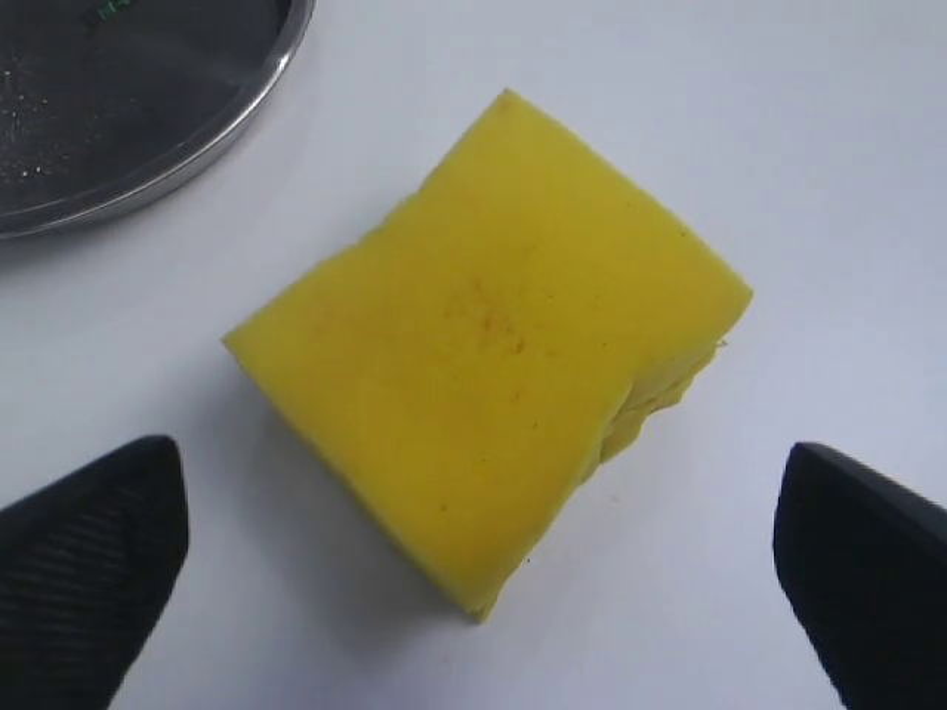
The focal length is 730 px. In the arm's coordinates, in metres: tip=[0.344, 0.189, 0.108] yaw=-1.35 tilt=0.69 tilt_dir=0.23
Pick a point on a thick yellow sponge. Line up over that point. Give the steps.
Thick yellow sponge: at (489, 340)
Spot straight below the gripper: (474, 547)
Error right in the picture ~ 0.004 m
Error up in the picture ~ 0.052 m
Picture right, in the arm's axes = (cos(yaw), sin(yaw)) = (cos(-1.35), sin(-1.35)) = (0.219, -0.976)
Picture up, in the arm's axes = (-sin(yaw), cos(yaw)) = (0.976, 0.219)
Move = error right * picture right + error up * picture up = 0.004 * (0.219, -0.976) + 0.052 * (0.976, 0.219) = (0.052, 0.007) m
Target = tip + move = (0.344, 0.189) + (0.052, 0.007) = (0.396, 0.196) m
Distance to move = sqrt(0.052**2 + 0.007**2) = 0.052 m
Lined up to begin with (within 0.02 m)? 0.052 >= 0.02, so no
